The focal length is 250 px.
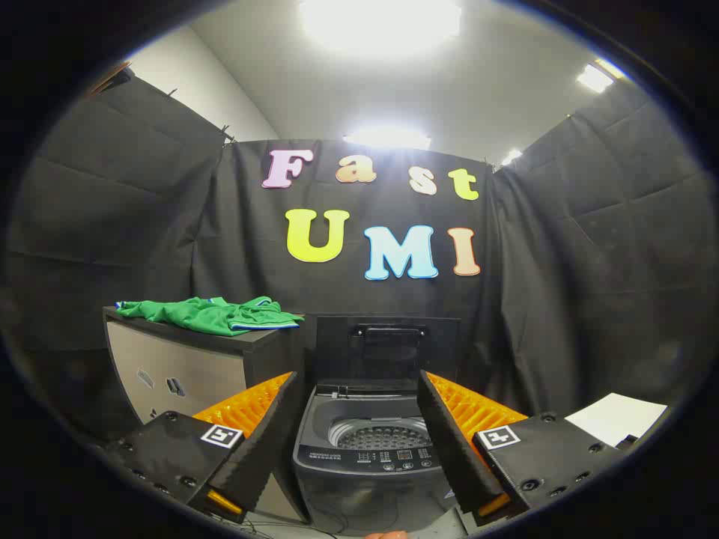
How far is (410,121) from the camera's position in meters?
2.155

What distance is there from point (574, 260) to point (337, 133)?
2700 millimetres

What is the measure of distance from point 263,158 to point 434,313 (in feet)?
4.556

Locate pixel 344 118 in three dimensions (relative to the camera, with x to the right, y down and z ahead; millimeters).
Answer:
(-171, -1877, 2172)

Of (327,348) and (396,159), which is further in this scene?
(396,159)

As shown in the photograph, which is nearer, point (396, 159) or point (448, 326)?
point (448, 326)

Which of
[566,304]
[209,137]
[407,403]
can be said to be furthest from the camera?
[209,137]

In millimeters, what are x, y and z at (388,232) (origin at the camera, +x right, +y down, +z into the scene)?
(143, -214, 1211)

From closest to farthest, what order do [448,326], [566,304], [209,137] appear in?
1. [448,326]
2. [566,304]
3. [209,137]

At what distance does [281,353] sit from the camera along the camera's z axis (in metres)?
0.398

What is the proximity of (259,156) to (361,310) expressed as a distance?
118.6 cm

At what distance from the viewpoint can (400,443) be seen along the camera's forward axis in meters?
0.425

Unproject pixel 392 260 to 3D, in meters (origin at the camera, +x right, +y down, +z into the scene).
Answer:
(0.161, -0.053, 1.180)

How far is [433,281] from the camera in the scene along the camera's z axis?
1166 millimetres

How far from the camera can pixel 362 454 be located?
32.1 centimetres

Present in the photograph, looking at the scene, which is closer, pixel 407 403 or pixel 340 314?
pixel 407 403

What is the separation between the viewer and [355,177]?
1291 mm

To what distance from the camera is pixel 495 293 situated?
1128 millimetres

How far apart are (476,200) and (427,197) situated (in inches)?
12.80

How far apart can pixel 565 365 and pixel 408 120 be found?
108.06 inches

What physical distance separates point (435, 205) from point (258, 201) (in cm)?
94.9

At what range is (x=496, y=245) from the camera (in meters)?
1.193

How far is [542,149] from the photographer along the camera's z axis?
92.1 cm
